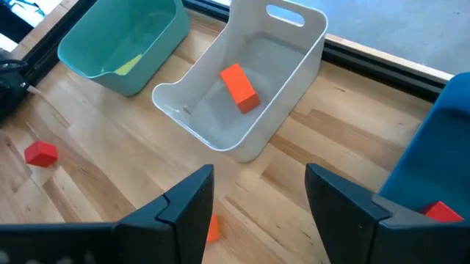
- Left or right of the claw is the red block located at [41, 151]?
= left
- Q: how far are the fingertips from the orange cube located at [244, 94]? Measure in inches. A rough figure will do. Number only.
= 8
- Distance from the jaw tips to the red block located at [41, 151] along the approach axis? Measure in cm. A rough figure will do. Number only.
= 25
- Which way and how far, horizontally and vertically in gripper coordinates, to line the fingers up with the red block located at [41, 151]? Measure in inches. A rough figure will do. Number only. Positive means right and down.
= -13, 4
